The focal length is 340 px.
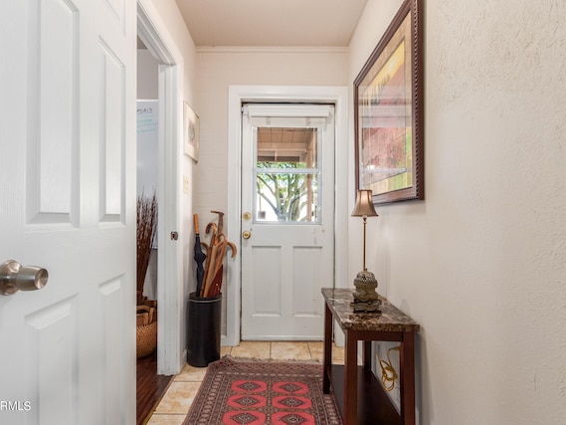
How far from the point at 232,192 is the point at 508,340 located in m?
2.14

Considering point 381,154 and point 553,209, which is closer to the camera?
point 553,209

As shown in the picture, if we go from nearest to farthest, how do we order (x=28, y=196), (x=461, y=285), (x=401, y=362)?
(x=28, y=196), (x=461, y=285), (x=401, y=362)

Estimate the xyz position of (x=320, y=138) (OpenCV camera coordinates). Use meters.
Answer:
(0.32, -0.63, 2.90)

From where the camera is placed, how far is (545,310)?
2.52 feet

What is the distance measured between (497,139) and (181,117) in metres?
1.90

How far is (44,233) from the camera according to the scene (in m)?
0.78

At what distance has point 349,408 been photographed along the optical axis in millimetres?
1354

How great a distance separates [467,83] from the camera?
42.9 inches

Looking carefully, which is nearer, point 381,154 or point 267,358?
point 381,154

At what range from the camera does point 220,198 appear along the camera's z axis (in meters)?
2.74

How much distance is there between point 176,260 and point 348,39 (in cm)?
209

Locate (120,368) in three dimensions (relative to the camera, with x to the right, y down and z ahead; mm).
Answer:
(-571, 550, 1191)

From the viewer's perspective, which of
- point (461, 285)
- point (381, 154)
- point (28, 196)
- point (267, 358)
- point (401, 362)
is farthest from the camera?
point (267, 358)

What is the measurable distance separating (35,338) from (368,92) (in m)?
2.02

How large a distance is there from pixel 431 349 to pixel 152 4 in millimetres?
2043

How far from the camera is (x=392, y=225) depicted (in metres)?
1.76

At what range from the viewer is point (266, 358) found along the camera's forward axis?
2.50 metres

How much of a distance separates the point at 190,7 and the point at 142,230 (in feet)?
5.24

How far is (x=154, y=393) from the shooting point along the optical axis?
1989mm

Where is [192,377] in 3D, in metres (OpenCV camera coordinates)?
(-0.59, 1.07, 2.19)

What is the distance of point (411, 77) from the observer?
1451 millimetres

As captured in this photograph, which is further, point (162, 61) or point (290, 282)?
point (290, 282)
